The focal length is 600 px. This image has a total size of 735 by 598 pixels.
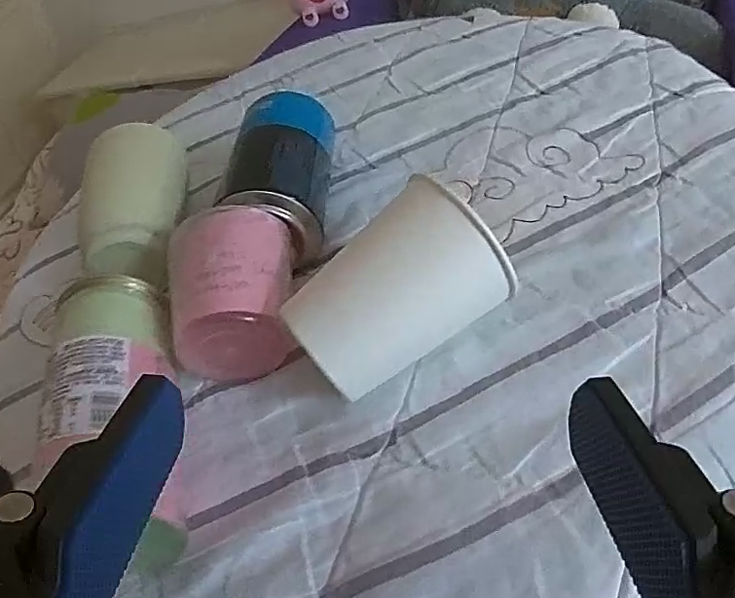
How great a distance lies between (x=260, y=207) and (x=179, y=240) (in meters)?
0.04

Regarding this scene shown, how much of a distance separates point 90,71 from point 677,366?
5.724 feet

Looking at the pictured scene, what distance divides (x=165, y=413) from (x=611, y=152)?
1.047 ft

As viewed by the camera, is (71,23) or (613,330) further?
(71,23)

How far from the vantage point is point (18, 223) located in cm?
137.0

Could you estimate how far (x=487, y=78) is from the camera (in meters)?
0.44

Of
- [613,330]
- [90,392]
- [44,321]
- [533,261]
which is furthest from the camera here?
[44,321]

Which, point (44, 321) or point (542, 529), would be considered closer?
point (542, 529)

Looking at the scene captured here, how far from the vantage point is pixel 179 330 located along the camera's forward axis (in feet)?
0.88

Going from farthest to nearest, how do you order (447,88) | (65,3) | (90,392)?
(65,3) → (447,88) → (90,392)

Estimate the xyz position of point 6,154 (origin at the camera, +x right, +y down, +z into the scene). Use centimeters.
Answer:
(-126.6, -46.9, 178.2)

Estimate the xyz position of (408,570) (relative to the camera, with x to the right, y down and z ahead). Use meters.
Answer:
(0.015, 0.102, 0.208)

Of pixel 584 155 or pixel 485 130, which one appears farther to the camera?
pixel 485 130

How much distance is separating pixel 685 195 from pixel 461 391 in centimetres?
17.2

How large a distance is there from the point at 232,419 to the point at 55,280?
21.0 centimetres

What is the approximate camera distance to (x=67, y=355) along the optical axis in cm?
24.4

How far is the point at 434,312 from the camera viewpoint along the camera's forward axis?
0.810 ft

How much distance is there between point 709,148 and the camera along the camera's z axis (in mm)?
319

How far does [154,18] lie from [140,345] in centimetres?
177.5

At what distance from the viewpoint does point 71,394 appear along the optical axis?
8.95 inches

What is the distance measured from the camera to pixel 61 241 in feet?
1.42

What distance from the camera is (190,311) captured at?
26.9cm

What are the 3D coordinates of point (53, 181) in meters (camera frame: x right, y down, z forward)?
(-0.765, -0.266, 1.297)
